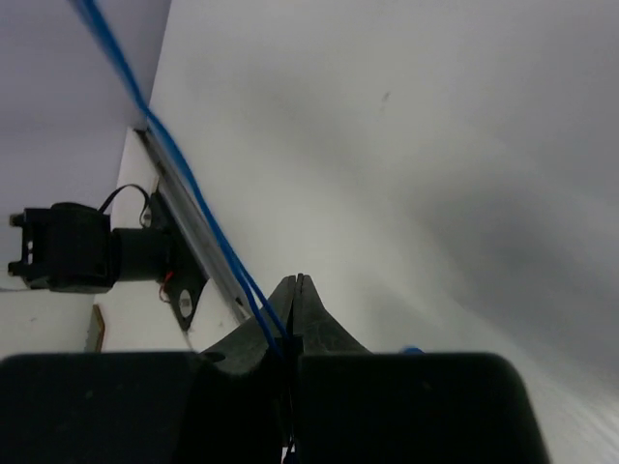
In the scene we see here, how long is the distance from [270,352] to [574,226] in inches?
5.00

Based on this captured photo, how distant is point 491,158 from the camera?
0.166 meters

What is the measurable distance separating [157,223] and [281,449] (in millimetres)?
458

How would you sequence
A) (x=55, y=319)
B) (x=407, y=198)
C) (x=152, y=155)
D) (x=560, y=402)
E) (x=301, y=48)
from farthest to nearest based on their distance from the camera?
(x=55, y=319) → (x=152, y=155) → (x=301, y=48) → (x=407, y=198) → (x=560, y=402)

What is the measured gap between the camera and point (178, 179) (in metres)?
0.461

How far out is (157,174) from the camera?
0.506 metres

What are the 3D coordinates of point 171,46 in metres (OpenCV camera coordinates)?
(-0.182, -0.244, 0.493)

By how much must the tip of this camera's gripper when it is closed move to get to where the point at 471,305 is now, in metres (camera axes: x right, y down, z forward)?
(0.077, 0.013, 0.023)

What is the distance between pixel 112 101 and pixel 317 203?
493mm

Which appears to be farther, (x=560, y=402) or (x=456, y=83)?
(x=456, y=83)

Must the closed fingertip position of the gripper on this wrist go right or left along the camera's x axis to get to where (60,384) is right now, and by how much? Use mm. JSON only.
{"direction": "left", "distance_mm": 16}

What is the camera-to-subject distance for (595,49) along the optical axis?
13.7 cm

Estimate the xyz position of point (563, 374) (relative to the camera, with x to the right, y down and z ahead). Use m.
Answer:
(0.095, 0.053, 0.143)

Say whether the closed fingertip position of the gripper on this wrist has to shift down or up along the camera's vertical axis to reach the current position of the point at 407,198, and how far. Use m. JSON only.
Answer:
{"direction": "up", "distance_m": 0.038}

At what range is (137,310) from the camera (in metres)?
0.587

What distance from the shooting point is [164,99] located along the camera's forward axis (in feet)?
1.673

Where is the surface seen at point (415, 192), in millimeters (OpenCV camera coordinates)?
(54, -22, 197)

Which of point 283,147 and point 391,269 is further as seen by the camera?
point 283,147

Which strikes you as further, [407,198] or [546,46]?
[407,198]

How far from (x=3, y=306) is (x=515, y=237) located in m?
0.876

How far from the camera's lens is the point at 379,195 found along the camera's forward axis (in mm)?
216

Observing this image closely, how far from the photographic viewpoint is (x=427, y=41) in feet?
0.631

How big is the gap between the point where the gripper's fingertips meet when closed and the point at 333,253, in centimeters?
9.8

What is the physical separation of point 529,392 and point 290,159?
0.673 ft

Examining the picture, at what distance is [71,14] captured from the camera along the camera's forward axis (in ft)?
1.658

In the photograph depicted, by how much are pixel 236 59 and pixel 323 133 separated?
6.21 inches

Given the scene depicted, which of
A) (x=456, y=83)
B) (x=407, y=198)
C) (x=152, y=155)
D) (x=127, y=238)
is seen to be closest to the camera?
(x=456, y=83)
